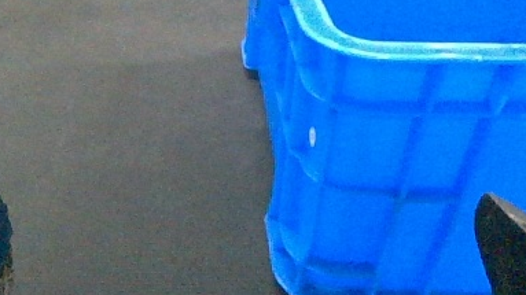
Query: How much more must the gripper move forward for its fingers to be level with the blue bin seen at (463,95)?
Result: approximately 117 millimetres
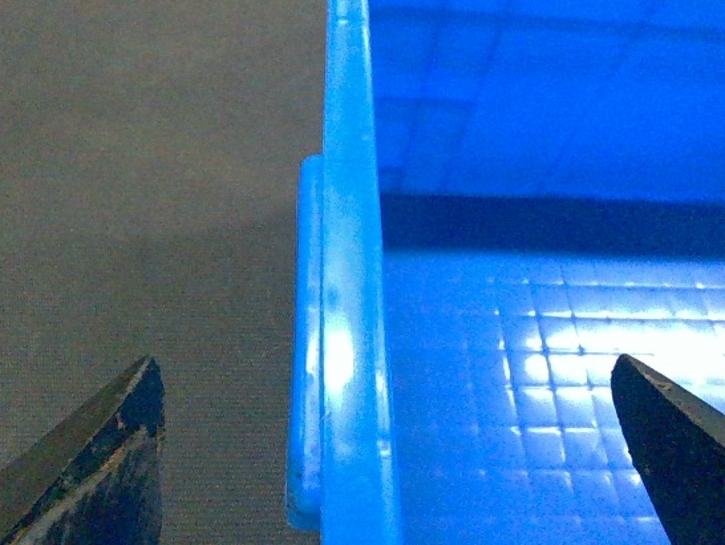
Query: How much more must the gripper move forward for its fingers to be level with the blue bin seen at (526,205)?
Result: approximately 249 millimetres
